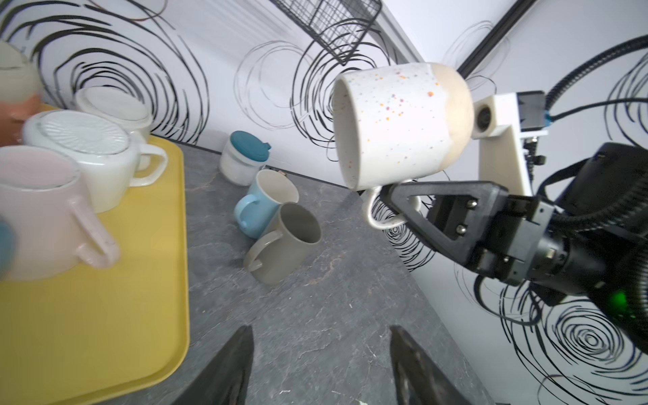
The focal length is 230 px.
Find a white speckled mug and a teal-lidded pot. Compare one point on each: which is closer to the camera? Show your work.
White speckled mug: at (396, 122), depth: about 15.5 cm
Teal-lidded pot: at (245, 161), depth: about 45.7 cm
Depths: 15.5 < 45.7
Closer: white speckled mug
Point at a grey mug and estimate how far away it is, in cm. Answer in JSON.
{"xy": [284, 245], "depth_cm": 32.6}
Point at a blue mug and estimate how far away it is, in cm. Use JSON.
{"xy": [259, 207], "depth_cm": 37.1}
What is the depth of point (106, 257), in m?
0.240
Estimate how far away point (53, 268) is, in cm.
22.3
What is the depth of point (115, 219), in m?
0.299
